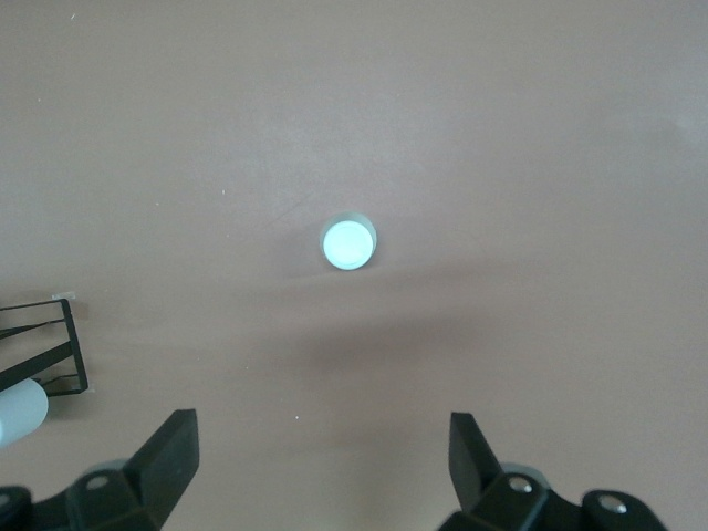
Work out how far the point at [230, 475] is from the camera's viewpoint. 0.606 m.
The point at [132, 499] or the point at [12, 270]: which one is farther away from the camera? The point at [12, 270].
Straight-line distance, the point at [404, 198] to the point at [230, 475]? 0.458 m.
From this vantage point, how far off is the point at [548, 341]? 0.585 m.
How far is the point at [282, 412] from me, looking through this camera? 0.594 m.
